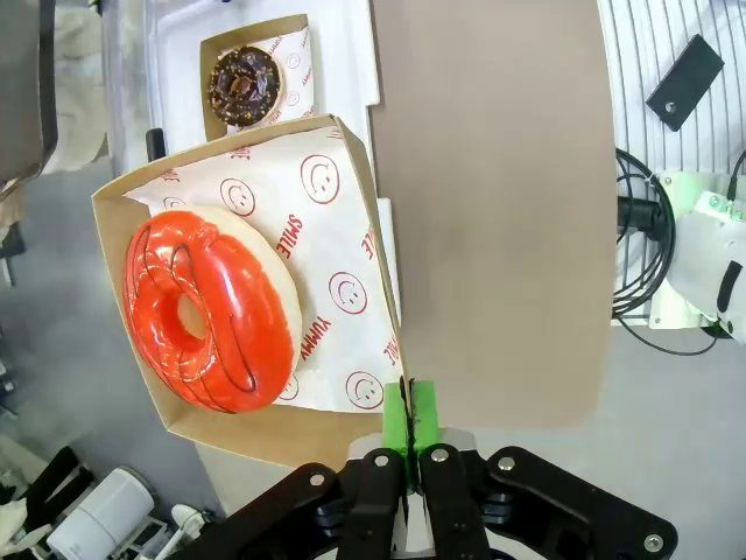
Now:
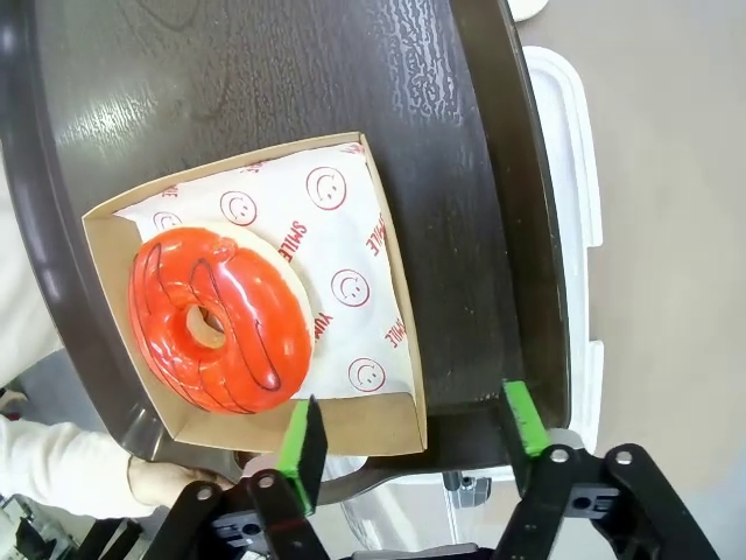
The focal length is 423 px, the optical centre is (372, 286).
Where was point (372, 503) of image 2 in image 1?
hidden
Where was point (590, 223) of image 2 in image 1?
[366, 84]
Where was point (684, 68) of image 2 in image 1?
out of view
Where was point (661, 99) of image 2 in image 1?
out of view
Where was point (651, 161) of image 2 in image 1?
[439, 38]
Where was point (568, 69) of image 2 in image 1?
out of view
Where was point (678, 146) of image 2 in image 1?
[470, 24]
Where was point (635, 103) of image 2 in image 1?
out of view
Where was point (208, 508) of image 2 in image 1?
on the gripper
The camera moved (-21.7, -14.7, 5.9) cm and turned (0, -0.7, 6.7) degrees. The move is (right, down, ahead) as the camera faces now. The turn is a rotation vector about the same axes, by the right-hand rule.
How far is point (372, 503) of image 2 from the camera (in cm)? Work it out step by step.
In image 1: hidden, so can't triangulate
Depth ≈ 56.0 cm
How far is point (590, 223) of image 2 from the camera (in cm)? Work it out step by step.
In image 1: (366, 84)
Lens distortion: too large to triangulate
Depth ≈ 33.6 cm
